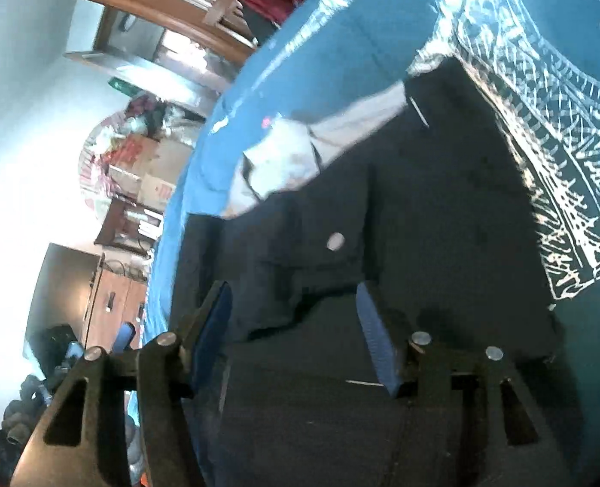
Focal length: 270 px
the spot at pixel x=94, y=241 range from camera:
145.7cm
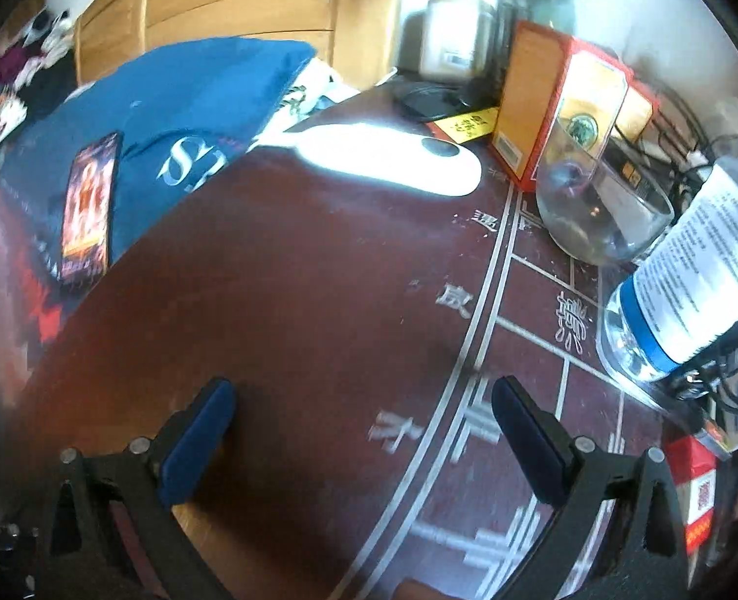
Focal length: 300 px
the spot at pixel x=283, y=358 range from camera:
13.0cm
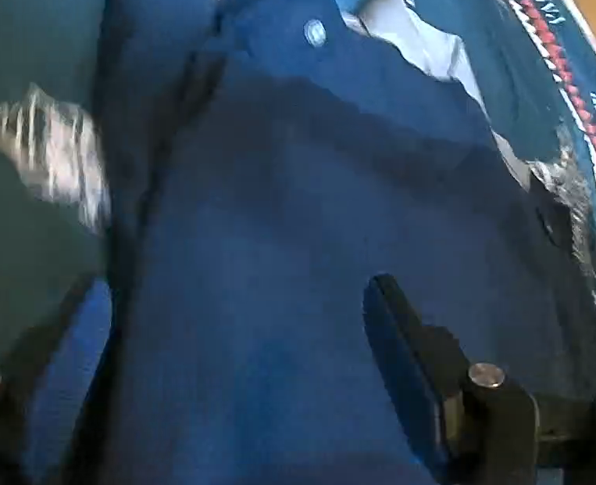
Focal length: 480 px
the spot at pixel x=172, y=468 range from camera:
12.0cm
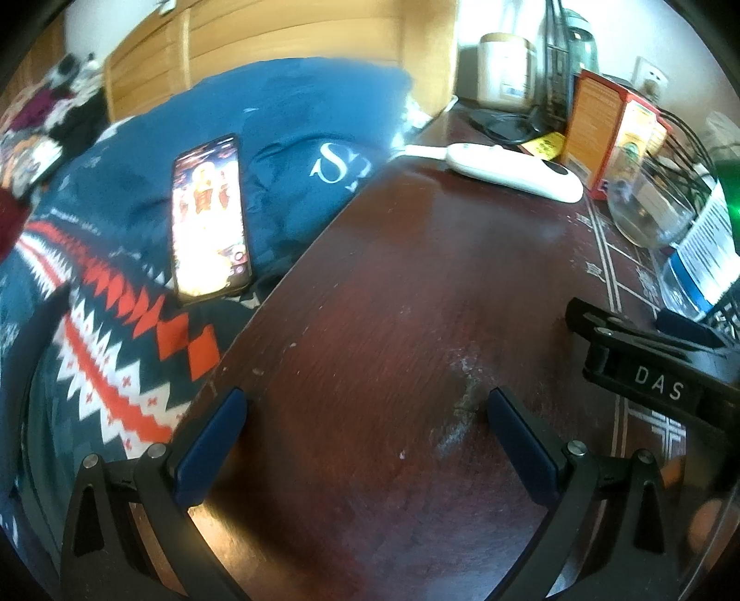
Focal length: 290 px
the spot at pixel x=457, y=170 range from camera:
21.1cm
